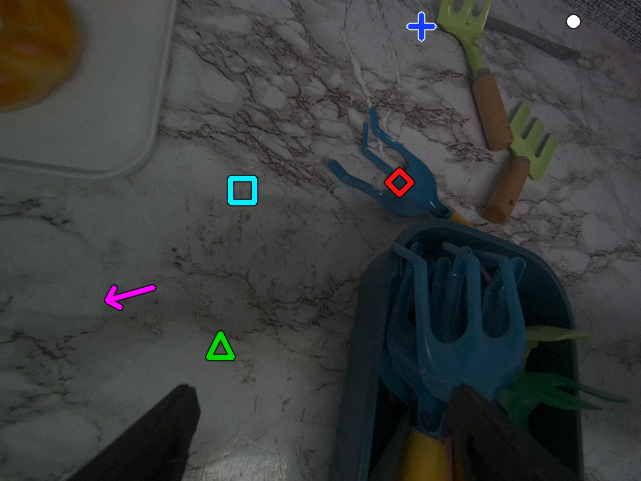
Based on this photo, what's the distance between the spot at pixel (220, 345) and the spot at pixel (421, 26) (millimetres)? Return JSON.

{"value_mm": 373}

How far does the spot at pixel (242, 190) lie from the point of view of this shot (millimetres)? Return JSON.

{"value_mm": 209}

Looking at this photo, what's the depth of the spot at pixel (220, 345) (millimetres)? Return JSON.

{"value_mm": 182}

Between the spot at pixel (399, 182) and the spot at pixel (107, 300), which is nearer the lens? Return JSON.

{"value": "spot at pixel (107, 300)"}

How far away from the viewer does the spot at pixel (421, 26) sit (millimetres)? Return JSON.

{"value_mm": 313}

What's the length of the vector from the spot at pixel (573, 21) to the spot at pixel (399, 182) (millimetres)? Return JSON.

{"value_mm": 451}

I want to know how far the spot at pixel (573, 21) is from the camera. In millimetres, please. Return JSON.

{"value_mm": 420}

